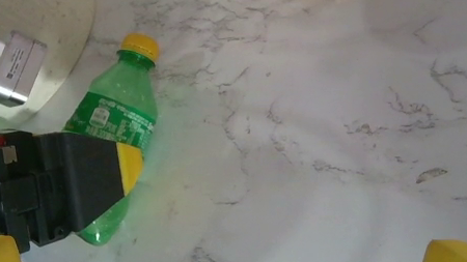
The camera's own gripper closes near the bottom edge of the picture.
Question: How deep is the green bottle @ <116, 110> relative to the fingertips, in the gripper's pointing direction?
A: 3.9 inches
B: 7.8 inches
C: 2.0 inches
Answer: B

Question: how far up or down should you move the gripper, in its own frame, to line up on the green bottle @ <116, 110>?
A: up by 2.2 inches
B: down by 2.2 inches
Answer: B

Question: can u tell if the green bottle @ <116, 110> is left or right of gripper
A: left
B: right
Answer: A

